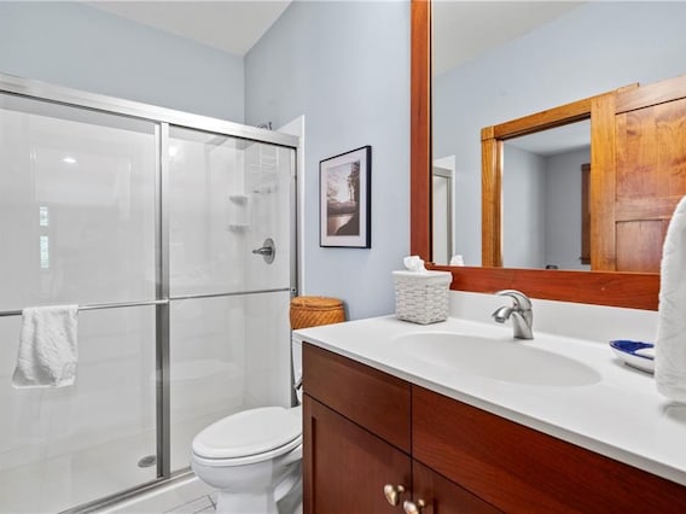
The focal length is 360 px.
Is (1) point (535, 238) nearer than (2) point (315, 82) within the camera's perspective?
Yes

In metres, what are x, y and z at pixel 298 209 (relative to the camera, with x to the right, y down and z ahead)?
(-0.25, -0.27, 2.05)

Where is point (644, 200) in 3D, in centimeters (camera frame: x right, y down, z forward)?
(69, -13, 86)

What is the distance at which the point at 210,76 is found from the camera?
256 cm

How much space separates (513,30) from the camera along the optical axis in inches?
43.7

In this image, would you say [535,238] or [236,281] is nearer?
[535,238]

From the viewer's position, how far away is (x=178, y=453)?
5.87 feet

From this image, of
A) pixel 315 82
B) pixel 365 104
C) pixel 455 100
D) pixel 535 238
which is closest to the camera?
pixel 535 238

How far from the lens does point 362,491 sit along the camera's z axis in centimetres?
84

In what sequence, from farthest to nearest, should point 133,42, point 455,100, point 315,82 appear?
point 133,42 > point 315,82 > point 455,100

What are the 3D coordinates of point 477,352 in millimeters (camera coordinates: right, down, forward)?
(373, 267, 1028)

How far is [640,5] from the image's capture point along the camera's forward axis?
0.88 m

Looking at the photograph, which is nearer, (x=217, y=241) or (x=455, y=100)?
(x=455, y=100)

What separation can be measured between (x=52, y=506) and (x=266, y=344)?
114 centimetres

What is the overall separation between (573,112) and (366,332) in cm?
81

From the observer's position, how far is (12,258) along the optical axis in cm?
156

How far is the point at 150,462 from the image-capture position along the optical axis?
5.62ft

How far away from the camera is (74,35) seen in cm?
203

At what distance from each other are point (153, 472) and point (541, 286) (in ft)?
6.00

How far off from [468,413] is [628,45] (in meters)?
0.94

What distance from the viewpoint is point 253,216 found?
82.9 inches

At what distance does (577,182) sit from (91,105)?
1820mm

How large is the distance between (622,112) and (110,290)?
2045 mm
